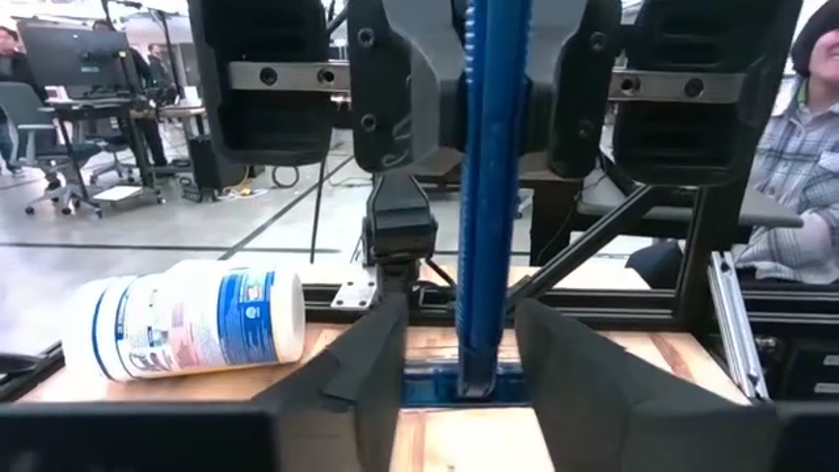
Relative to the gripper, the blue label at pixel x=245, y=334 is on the left.
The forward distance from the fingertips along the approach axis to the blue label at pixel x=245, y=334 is 261mm.
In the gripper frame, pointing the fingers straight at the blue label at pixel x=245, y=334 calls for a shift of 185mm to the left and 174mm down.
